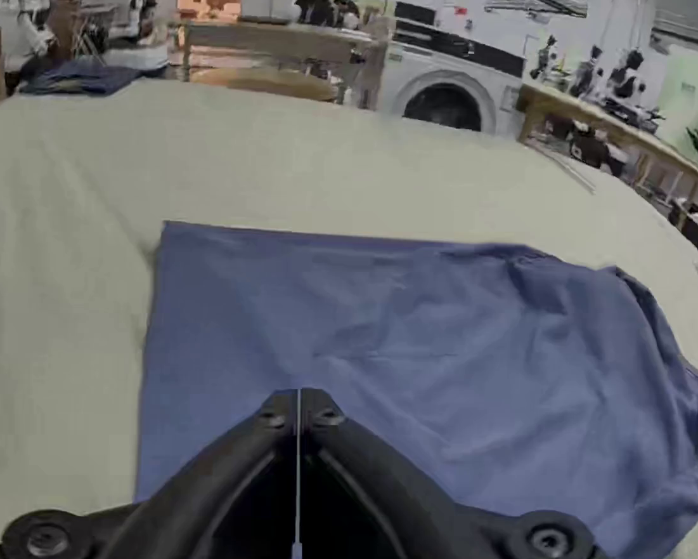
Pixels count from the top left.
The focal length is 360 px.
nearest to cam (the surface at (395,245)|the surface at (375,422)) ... the surface at (375,422)
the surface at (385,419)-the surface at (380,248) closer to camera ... the surface at (385,419)
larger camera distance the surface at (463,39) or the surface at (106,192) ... the surface at (463,39)
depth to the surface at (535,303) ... 14.6 inches
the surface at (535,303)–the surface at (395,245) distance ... 6.7 inches
